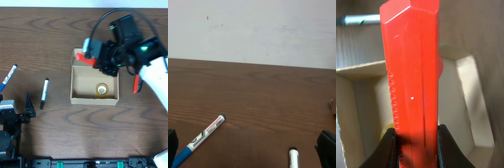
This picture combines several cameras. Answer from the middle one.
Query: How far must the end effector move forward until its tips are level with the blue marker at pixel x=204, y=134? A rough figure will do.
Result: 15 cm in the pointing direction.
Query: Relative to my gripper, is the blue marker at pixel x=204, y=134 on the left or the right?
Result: Left, judging by the image.
